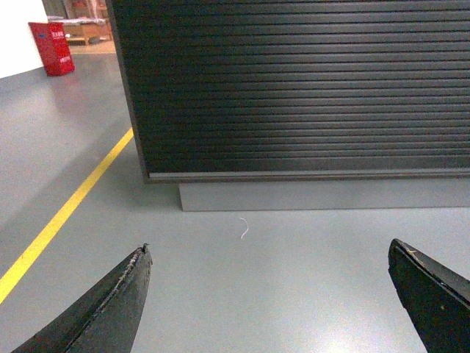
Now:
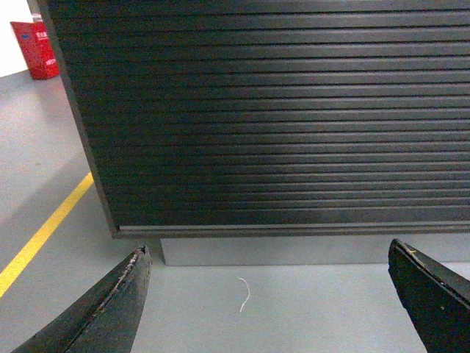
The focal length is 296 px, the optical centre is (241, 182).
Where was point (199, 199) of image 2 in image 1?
[212, 151]
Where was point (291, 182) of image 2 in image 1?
[281, 136]
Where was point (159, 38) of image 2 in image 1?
[188, 28]
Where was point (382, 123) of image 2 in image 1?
[346, 91]
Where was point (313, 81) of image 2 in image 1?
[295, 60]
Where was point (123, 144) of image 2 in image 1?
[157, 106]
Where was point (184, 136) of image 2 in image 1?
[203, 100]
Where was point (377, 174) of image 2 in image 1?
[345, 131]
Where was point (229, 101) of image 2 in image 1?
[236, 74]
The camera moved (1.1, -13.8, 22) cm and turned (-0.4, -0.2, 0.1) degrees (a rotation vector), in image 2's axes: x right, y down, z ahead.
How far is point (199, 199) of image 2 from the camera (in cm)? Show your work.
Match in image 1: (212, 151)
Lens distortion: small
Without the rotation = (212, 151) rotated by (0.4, 0.2, -0.1) degrees = (213, 149)
Parallax in y = 149 − 199 = -50 px
Pixels from centre = 149 − 182 = -33 px
Depth = (focal length × move down − pixels from centre × move ahead) / parallax = (296 × (-13.8) − (-33) × 22) / (-50) = (-4084.8 − (-726)) / (-50) = -3358.8 / (-50) = 67.2 cm
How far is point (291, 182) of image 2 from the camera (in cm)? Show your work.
Match in image 1: (281, 136)
Lens distortion: small
Without the rotation = (281, 136) rotated by (0.4, 0.2, -0.1) degrees = (282, 134)
Parallax in y = 134 − 182 = -48 px
Pixels from centre = 134 − 182 = -48 px
Depth = (focal length × move down − pixels from centre × move ahead) / parallax = (296 × (-13.8) − (-48) × 22) / (-48) = (-4084.8 − (-1056)) / (-48) = -3028.8 / (-48) = 63.1 cm
